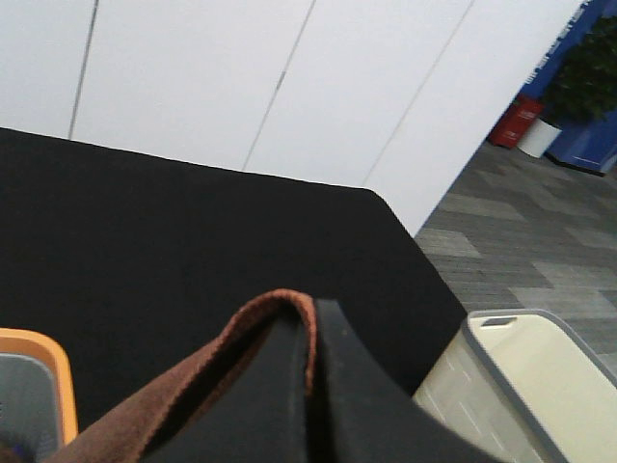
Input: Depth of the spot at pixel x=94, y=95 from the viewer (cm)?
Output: Depth: 99.4cm.
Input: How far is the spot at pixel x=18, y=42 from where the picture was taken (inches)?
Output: That's 34.8in.
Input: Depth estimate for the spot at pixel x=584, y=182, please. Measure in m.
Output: 5.404m, roughly.
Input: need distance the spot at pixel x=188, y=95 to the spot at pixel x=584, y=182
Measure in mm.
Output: Straight line: 5508mm.
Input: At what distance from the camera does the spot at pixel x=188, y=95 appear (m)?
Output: About 1.061m.
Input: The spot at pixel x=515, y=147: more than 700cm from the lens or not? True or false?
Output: False.
